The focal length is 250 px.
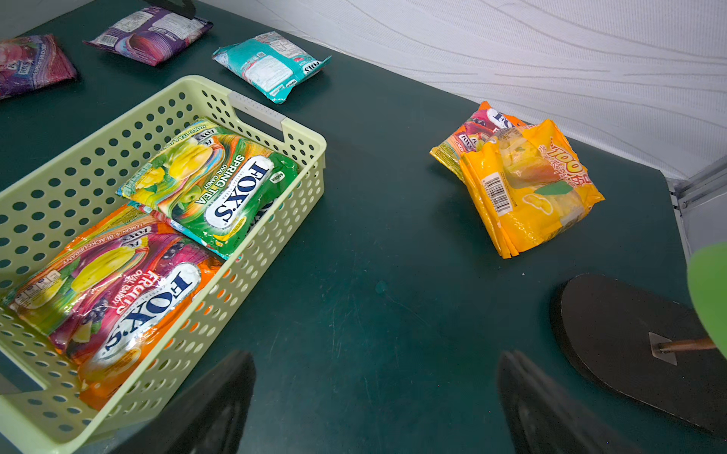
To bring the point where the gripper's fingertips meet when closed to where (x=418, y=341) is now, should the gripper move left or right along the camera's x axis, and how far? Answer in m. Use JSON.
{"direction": "right", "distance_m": 0.052}

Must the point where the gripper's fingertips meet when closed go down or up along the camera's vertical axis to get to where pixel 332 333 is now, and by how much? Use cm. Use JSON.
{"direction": "down", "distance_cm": 6.2}

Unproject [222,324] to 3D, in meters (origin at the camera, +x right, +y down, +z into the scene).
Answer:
(-0.151, 0.097, 0.258)

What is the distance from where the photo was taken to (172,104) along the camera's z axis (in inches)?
12.47

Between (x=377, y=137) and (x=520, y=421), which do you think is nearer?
(x=520, y=421)

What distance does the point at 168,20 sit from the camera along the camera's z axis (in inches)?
19.05

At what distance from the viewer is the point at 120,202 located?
0.304 m

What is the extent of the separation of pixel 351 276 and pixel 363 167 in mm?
165

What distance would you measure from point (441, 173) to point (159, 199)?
368mm

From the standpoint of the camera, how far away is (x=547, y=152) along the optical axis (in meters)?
0.347

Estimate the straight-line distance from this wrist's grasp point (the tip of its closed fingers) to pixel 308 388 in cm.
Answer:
19.6

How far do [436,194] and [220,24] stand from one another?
581 millimetres

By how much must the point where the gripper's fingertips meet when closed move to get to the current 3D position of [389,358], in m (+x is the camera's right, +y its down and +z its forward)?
(0.019, 0.084, 0.175)

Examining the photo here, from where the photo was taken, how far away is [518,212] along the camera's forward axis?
11.92 inches

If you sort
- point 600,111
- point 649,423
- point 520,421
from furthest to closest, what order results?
point 600,111
point 649,423
point 520,421

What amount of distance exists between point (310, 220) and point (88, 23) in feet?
2.043

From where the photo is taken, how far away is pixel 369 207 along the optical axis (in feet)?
1.177

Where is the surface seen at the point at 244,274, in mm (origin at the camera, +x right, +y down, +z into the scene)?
(-124, 48, 250)

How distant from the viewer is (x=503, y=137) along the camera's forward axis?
1.171 ft

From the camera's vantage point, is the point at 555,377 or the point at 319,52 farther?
the point at 319,52

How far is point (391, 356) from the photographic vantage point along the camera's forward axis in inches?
10.69

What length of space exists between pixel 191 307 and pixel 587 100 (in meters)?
0.590

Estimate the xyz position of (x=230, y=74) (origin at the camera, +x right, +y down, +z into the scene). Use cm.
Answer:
(-26.1, -25.5, 47.2)

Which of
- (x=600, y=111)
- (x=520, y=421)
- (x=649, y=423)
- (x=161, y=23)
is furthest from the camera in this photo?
(x=161, y=23)

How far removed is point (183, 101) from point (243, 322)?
27.1cm

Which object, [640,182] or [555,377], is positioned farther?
[640,182]

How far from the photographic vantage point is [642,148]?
1.399 feet
